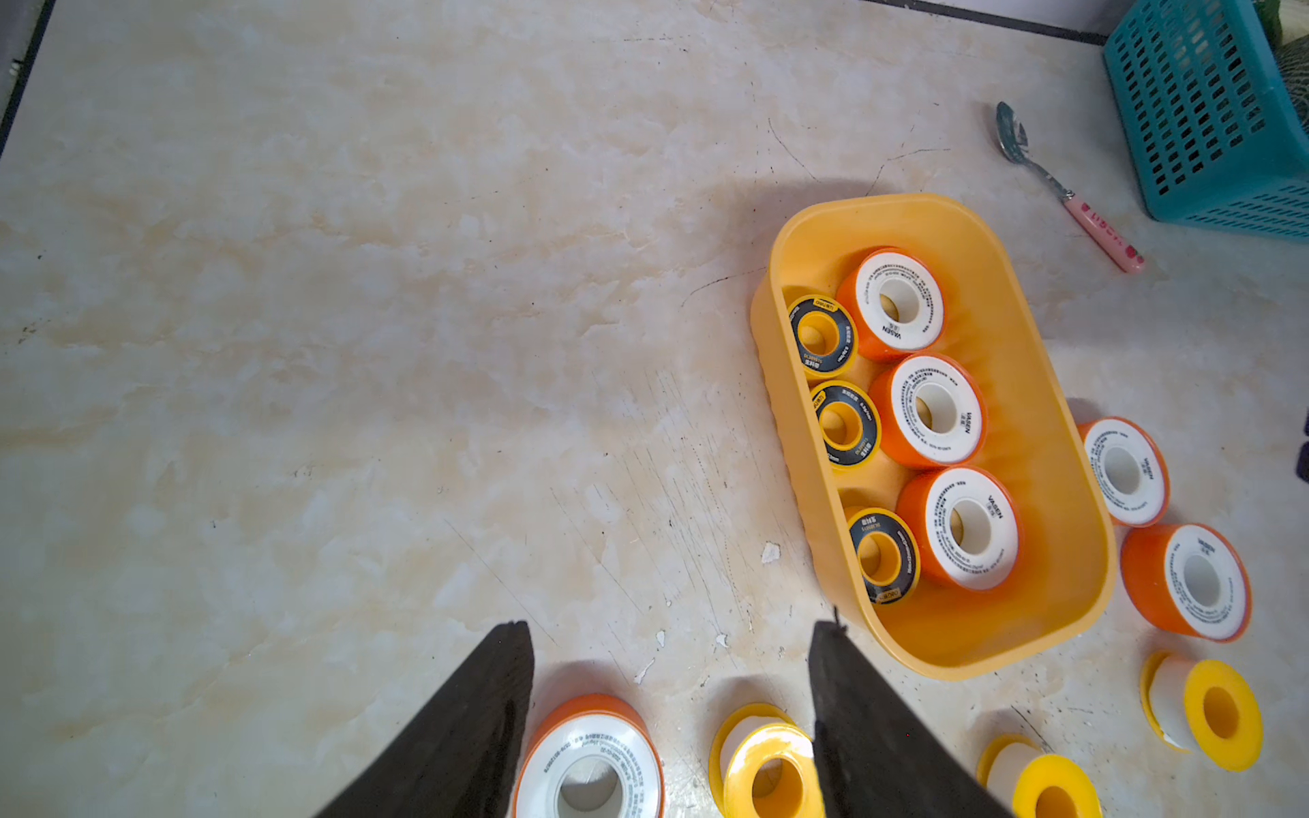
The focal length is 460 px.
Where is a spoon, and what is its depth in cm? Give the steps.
Position in the image: (1129, 260)
Edges: (996, 118), (1133, 273)
Size in pixels = √((1133 − 996)² + (273 − 118)²) = 207 px
True size ≈ 16.5 cm
Depth = focal length × true size ÷ size in pixels = 460 × 16.5 ÷ 207 = 36.7 cm
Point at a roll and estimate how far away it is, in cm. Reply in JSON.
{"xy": [1183, 572], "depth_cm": 30.5}
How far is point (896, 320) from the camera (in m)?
0.33
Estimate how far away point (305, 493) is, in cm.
24.3
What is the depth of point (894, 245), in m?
0.32
